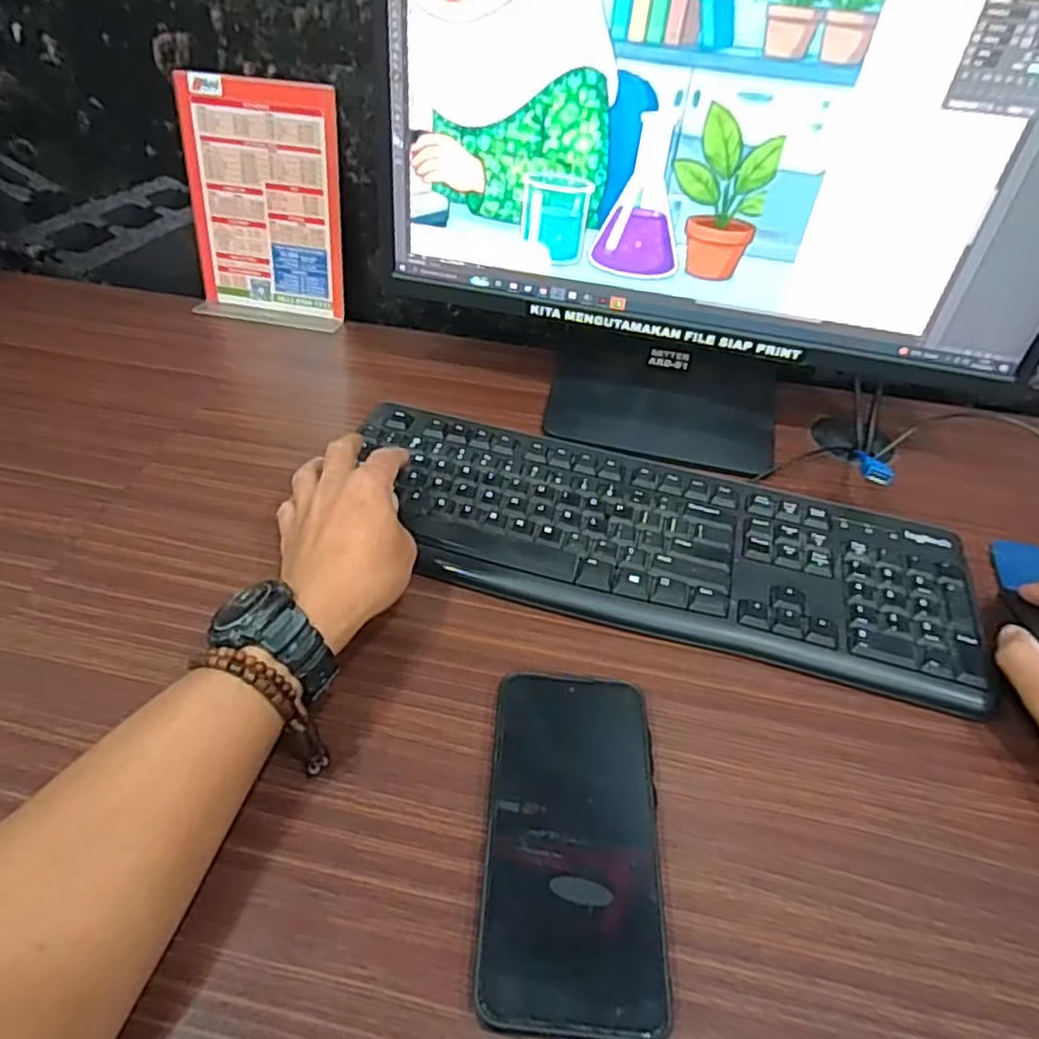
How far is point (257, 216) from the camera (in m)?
0.646
